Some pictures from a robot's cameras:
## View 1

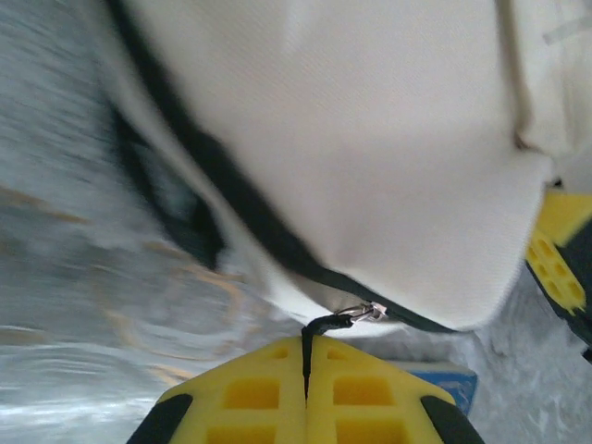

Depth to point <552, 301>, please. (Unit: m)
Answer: Point <552, 301> sits about 0.209m away.
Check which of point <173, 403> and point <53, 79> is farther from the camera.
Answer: Farther: point <53, 79>
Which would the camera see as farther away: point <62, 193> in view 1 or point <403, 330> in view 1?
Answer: It would be point <403, 330> in view 1.
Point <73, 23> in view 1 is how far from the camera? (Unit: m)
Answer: Its depth is about 0.097m.
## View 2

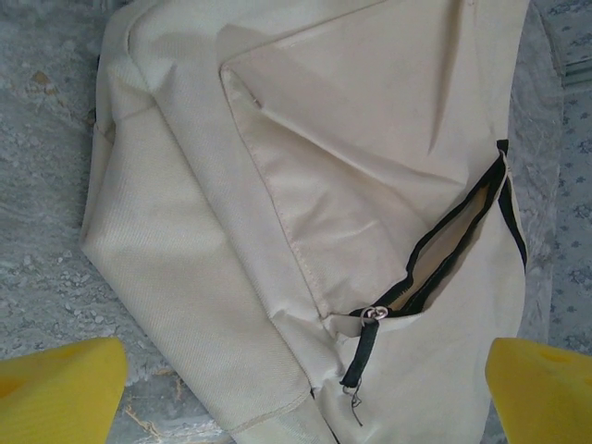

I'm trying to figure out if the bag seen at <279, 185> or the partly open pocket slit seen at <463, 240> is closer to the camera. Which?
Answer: Pretty sure it's the bag.
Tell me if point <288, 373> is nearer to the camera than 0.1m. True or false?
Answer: False.
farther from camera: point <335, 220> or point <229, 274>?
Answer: The more distant is point <335, 220>.
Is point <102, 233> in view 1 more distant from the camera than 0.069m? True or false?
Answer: True.
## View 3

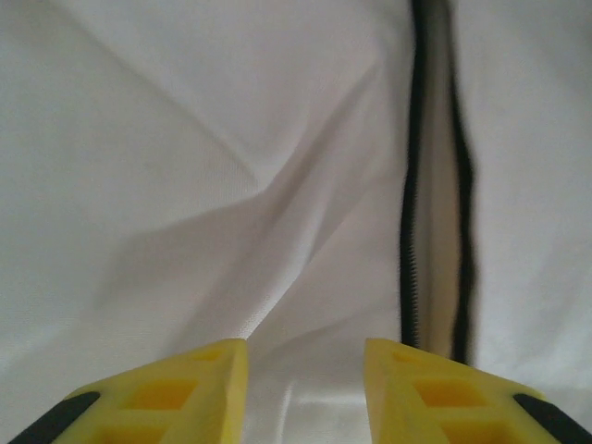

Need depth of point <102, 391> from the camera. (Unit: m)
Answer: Maybe 0.066m.
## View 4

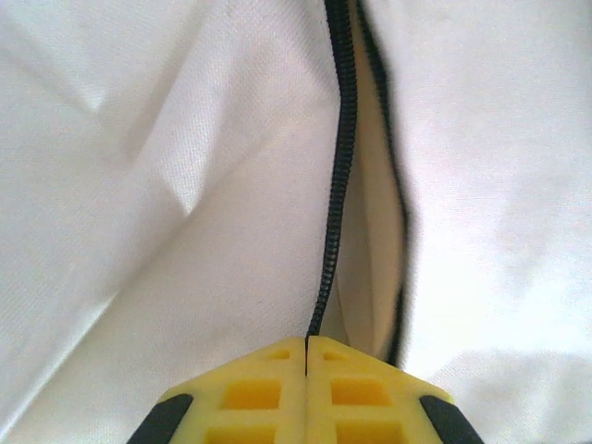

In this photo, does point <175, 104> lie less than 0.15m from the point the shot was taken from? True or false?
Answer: True.
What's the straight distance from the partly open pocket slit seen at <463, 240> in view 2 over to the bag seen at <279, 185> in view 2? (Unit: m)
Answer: approx 0.167m
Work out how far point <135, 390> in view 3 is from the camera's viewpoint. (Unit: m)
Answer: Roughly 0.067m from the viewpoint.
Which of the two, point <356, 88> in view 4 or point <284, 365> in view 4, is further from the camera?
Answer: That's point <356, 88> in view 4.
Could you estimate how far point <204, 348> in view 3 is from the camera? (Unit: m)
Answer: That's 0.084m.
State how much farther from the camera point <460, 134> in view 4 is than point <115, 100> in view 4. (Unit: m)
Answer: 0.021m farther.
